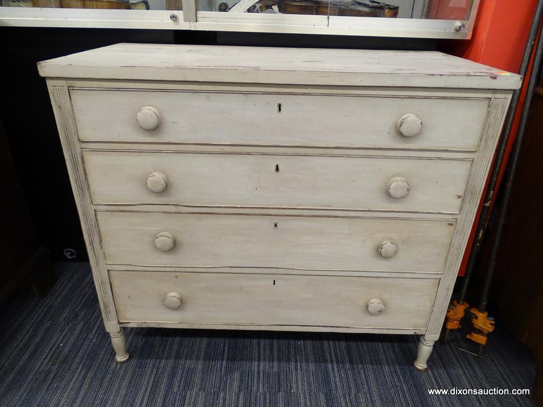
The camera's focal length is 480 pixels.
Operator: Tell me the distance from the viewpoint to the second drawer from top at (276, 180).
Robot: 119.3 centimetres.
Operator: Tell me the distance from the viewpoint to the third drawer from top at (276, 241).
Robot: 127.4 centimetres.
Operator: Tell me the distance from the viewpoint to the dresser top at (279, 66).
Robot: 110.5 centimetres.
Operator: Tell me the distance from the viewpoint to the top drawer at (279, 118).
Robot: 112.4 centimetres.
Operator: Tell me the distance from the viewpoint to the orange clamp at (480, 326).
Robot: 149.1 centimetres.
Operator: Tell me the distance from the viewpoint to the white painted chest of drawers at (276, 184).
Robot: 119.6 centimetres.
